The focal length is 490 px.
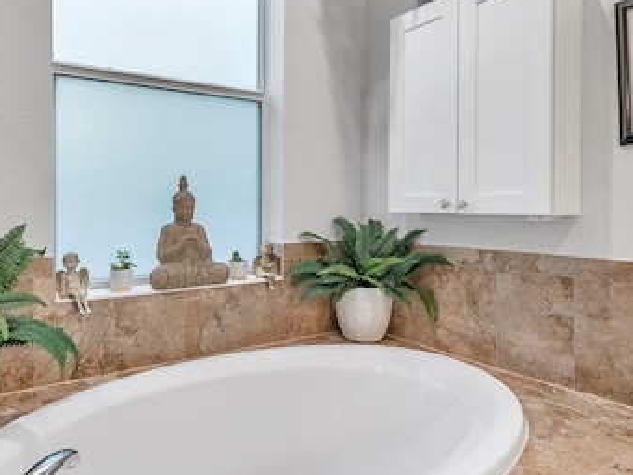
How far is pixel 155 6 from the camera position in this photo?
1905 millimetres

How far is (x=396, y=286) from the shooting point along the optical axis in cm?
212

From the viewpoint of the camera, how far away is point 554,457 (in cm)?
127

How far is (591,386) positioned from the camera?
68.1 inches

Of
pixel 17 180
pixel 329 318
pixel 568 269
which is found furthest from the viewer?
pixel 329 318

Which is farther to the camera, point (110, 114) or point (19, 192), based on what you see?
point (110, 114)

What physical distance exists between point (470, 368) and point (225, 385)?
821 mm

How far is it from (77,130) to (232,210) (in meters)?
0.74

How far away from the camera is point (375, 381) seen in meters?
1.83

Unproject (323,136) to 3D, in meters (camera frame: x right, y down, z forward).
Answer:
(0.02, -0.48, 2.28)

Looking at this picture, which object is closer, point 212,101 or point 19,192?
point 19,192

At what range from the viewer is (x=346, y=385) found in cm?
183

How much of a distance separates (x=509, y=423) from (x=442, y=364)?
1.55 feet

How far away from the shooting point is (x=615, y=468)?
1236mm

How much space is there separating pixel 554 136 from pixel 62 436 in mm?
1647

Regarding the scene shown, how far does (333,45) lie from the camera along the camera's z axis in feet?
7.49

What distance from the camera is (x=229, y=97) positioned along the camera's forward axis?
2.11 metres

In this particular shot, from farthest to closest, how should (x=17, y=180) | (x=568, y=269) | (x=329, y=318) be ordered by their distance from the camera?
1. (x=329, y=318)
2. (x=568, y=269)
3. (x=17, y=180)

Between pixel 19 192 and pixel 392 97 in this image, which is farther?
pixel 392 97

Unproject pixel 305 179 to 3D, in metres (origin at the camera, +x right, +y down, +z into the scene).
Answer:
(-0.07, -0.27, 2.22)

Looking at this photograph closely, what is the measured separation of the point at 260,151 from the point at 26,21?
1078 millimetres

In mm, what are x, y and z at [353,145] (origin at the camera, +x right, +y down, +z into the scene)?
(164, -453, 2395)

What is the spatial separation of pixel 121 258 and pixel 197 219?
37 cm
